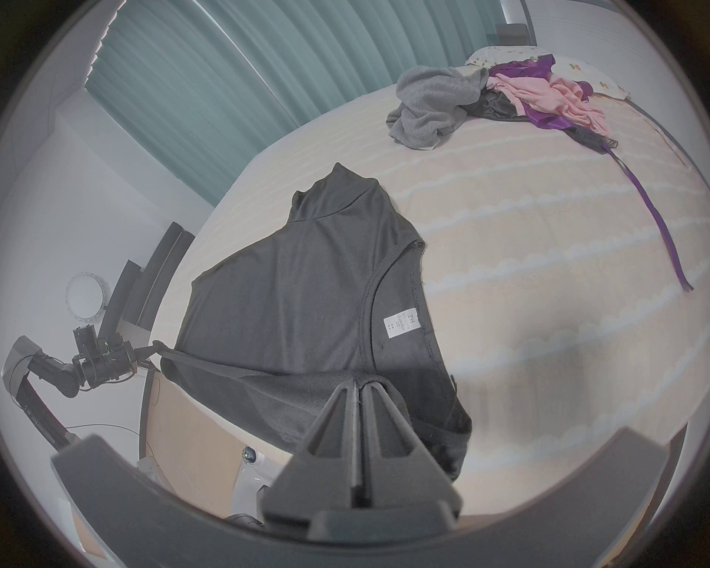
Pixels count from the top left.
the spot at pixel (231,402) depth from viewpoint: 20.6 centimeters
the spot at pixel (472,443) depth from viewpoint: 10.4 centimeters
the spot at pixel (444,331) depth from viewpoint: 15.6 centimeters
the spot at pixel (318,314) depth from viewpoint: 21.8 centimeters
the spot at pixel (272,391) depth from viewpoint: 17.1 centimeters
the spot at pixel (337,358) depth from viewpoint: 18.0 centimeters
